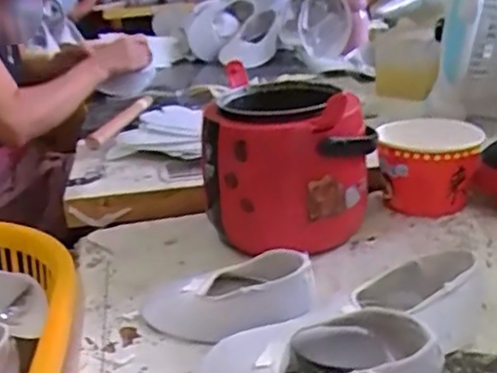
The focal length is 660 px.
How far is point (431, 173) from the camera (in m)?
0.78
